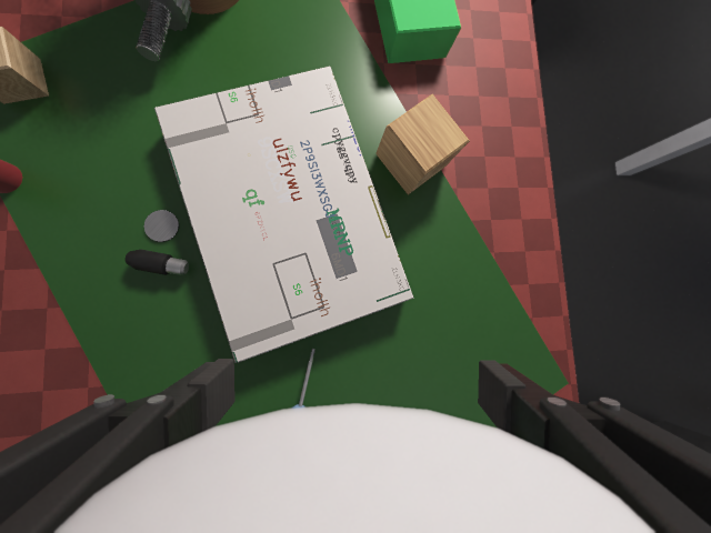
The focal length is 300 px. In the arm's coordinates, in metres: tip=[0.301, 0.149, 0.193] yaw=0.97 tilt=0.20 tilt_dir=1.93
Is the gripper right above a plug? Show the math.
Plug: pixel (156, 262)
Where the gripper would land: (338, 339)
Gap right in the image ≈ -0.138 m
Gap up in the image ≈ 0.060 m
Image right, in the arm's axes = (cos(yaw), sin(yaw)) = (cos(0.97), sin(0.97)) = (0.565, 0.825)
Image up, in the arm's axes = (-sin(yaw), cos(yaw)) = (-0.825, 0.565)
Move = gap right · image right + gap up · image up = -0.138 · (0.565, 0.825) + 0.060 · (-0.825, 0.565) = (-0.127, -0.080) m
Goal = tip + move = (0.301, 0.149) + (-0.127, -0.080) = (0.174, 0.069) m
Length of the move = √((-0.127)² + (-0.080)²) = 0.150 m
Lined up (within 0.02 m)? 0.150 ≥ 0.02, so no
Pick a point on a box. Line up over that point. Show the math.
Box: pixel (282, 210)
Where the gripper would land: (338, 339)
Gap right in the image ≈ -0.045 m
Gap up in the image ≈ 0.101 m
Image right, in the arm's axes = (cos(yaw), sin(yaw)) = (cos(0.97), sin(0.97)) = (0.565, 0.825)
Image up, in the arm's axes = (-sin(yaw), cos(yaw)) = (-0.825, 0.565)
Move = gap right · image right + gap up · image up = -0.045 · (0.565, 0.825) + 0.101 · (-0.825, 0.565) = (-0.109, 0.020) m
Goal = tip + move = (0.301, 0.149) + (-0.109, 0.020) = (0.192, 0.169) m
Length of the move = √((-0.109)² + 0.020²) = 0.111 m
Lined up before moving (within 0.02 m)? 0.111 ≥ 0.02, so no
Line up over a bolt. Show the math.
Bolt: pixel (159, 23)
Where the gripper would land: (338, 339)
Gap right in the image ≈ -0.145 m
Gap up in the image ≈ 0.247 m
Image right, in the arm's axes = (cos(yaw), sin(yaw)) = (cos(0.97), sin(0.97)) = (0.565, 0.825)
Image up, in the arm's axes = (-sin(yaw), cos(yaw)) = (-0.825, 0.565)
Move = gap right · image right + gap up · image up = -0.145 · (0.565, 0.825) + 0.247 · (-0.825, 0.565) = (-0.286, 0.020) m
Goal = tip + move = (0.301, 0.149) + (-0.286, 0.020) = (0.015, 0.169) m
Length of the move = √((-0.286)² + 0.020²) = 0.287 m
Lined up before moving (within 0.02 m)? 0.287 ≥ 0.02, so no
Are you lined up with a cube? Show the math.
Cube: pixel (420, 143)
Where the gripper would land: (338, 339)
Gap right in the image ≈ 0.057 m
Gap up in the image ≈ 0.151 m
Image right, in the arm's axes = (cos(yaw), sin(yaw)) = (cos(0.97), sin(0.97)) = (0.565, 0.825)
Image up, in the arm's axes = (-sin(yaw), cos(yaw)) = (-0.825, 0.565)
Move = gap right · image right + gap up · image up = 0.057 · (0.565, 0.825) + 0.151 · (-0.825, 0.565) = (-0.092, 0.132) m
Goal = tip + move = (0.301, 0.149) + (-0.092, 0.132) = (0.209, 0.281) m
Length of the move = √((-0.092)² + 0.132²) = 0.161 m
Lined up (within 0.02 m)? 0.161 ≥ 0.02, so no
